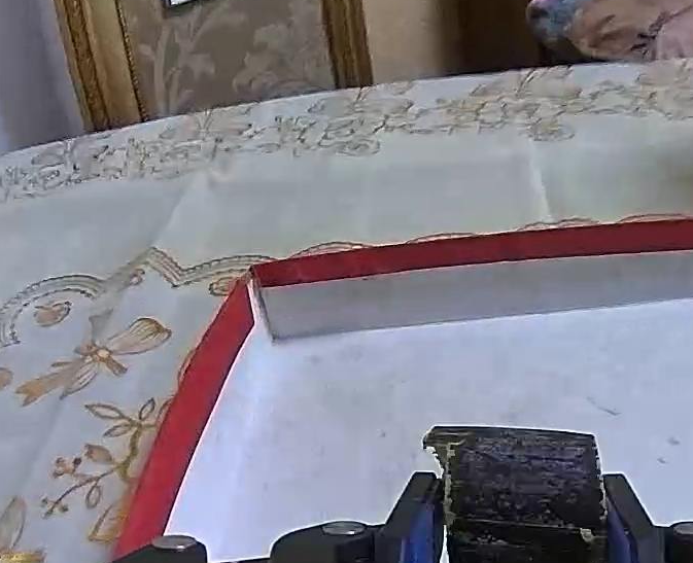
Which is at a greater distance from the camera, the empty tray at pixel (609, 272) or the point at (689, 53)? point at (689, 53)
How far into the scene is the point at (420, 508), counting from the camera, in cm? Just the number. 12.1
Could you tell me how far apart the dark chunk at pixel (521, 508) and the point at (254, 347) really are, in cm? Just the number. 18.4
